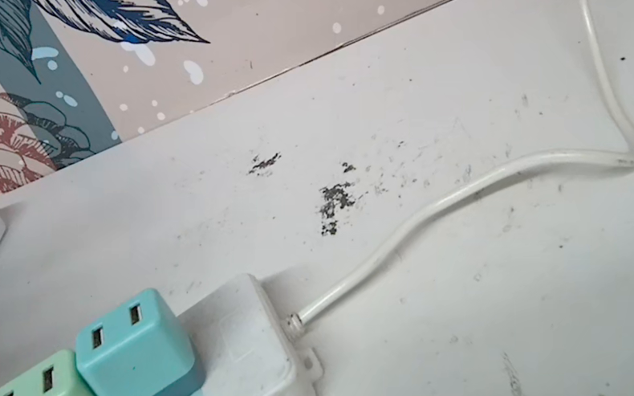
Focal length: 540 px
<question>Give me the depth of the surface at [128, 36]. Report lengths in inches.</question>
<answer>22.1 in</answer>
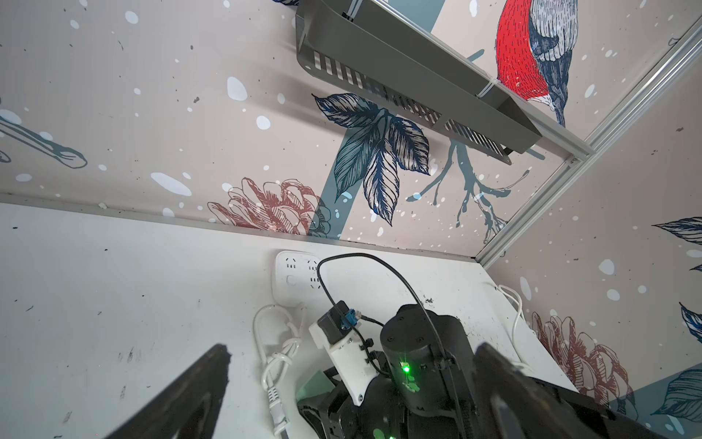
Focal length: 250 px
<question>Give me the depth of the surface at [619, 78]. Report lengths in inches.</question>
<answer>22.7 in</answer>
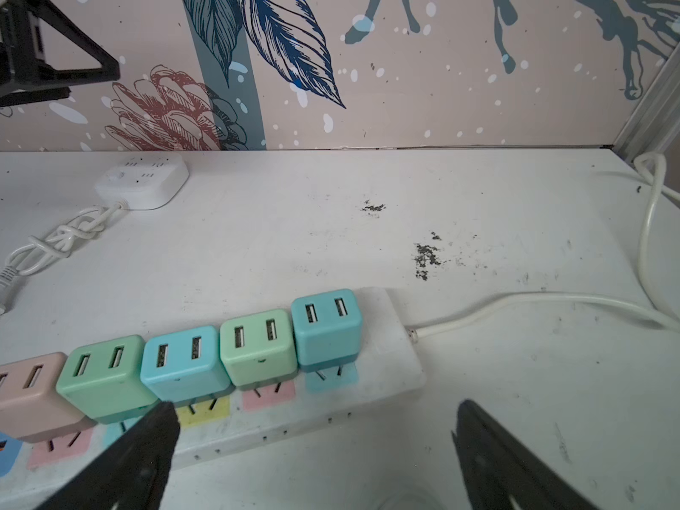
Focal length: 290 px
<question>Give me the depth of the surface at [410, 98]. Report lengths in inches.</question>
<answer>17.7 in</answer>
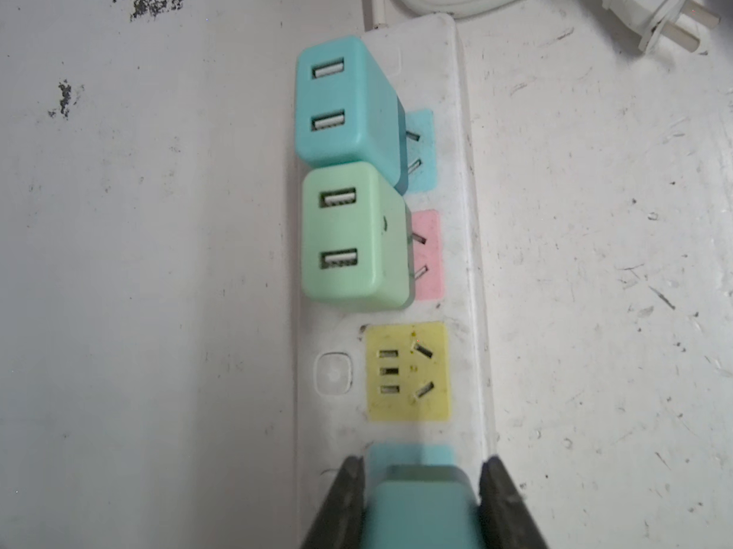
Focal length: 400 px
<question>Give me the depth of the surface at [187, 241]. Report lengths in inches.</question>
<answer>9.8 in</answer>
